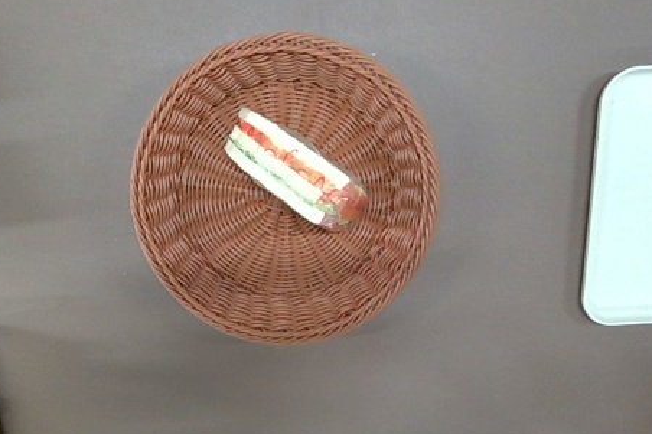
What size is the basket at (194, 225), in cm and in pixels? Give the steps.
True size ≈ 29.3 cm
Edge pixels: (284, 32), (284, 342)
Size in the image = 342 - 32 = 310 px
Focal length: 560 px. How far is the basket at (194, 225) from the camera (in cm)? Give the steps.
Distance = focal length × true size / size in the image = 560 × 29.3 / 310 = 52.9 cm
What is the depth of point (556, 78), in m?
0.553
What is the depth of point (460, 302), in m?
0.614
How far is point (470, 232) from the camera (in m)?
0.594
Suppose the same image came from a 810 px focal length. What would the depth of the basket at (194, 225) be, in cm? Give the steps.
Distance = focal length × true size / size in the image = 810 × 29.3 / 310 = 76.6 cm
